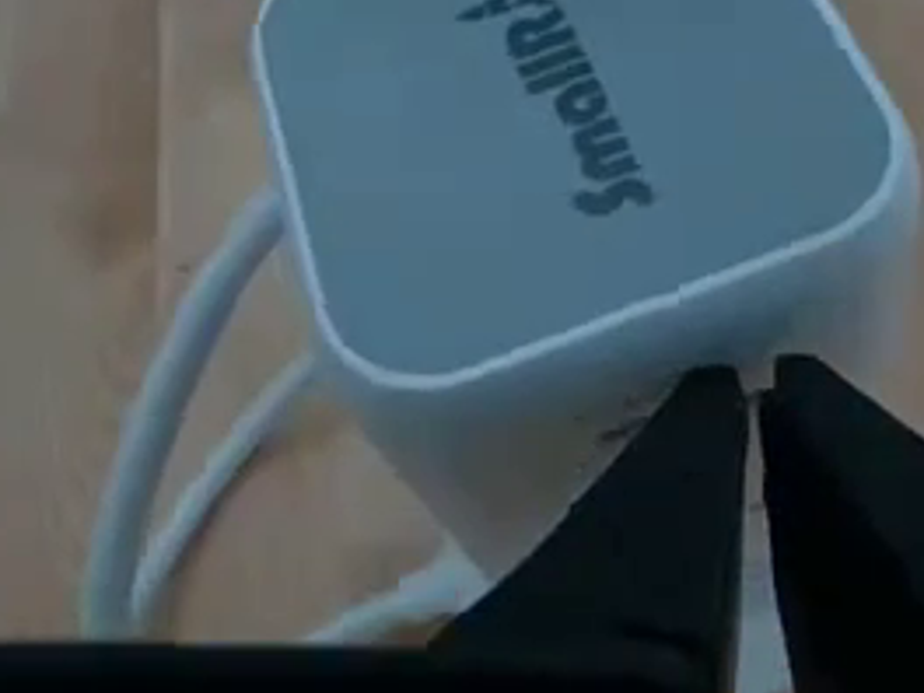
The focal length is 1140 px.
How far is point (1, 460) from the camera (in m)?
0.257
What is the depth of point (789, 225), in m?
0.098
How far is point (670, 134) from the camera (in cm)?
10.5
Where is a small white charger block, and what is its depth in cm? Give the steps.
Pixel: (596, 166)
Endpoints: (316, 315), (843, 24)
Size in pixels = √((843 − 316)² + (315 − 24)²) = 602 px
Real size ≈ 5.7 cm
Distance from the camera = focal length × real size ÷ size in pixels = 1140 × 5.7 ÷ 602 = 10.8 cm
